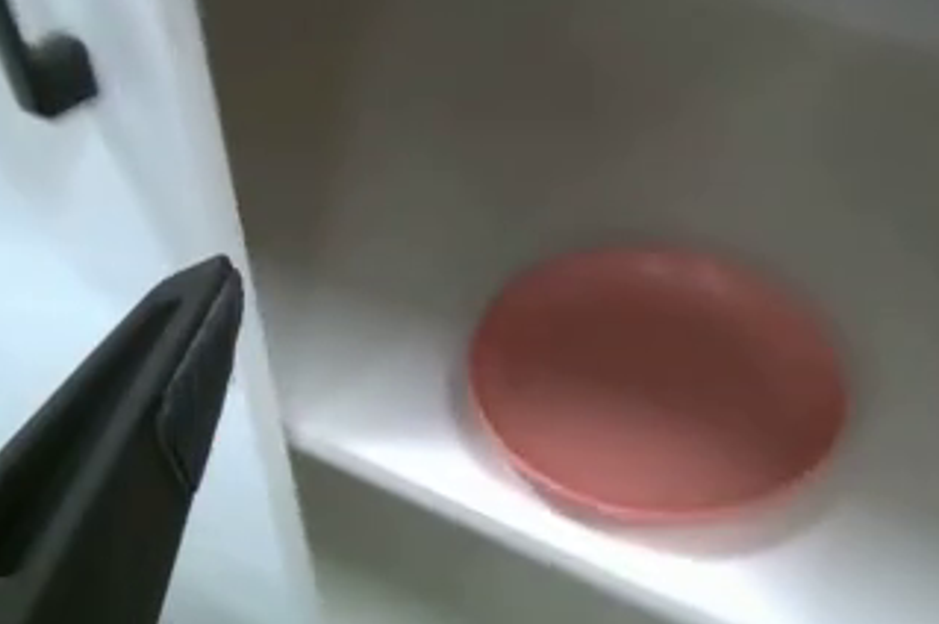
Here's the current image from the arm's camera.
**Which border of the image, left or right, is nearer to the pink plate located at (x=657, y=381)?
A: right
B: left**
A

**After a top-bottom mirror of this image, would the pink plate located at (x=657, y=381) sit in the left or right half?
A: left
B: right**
B

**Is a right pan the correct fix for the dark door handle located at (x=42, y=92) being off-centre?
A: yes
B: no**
B

